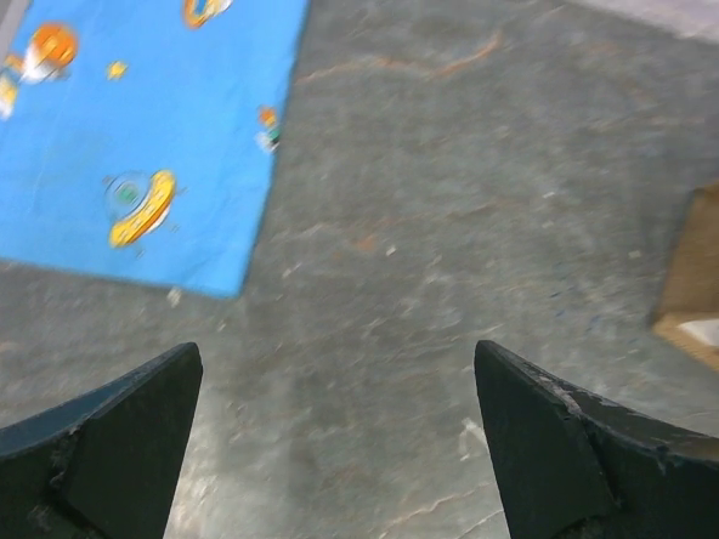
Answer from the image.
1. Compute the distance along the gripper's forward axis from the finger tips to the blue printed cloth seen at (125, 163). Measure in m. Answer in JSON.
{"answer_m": 0.174}
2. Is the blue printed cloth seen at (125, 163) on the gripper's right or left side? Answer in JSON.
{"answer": "left"}
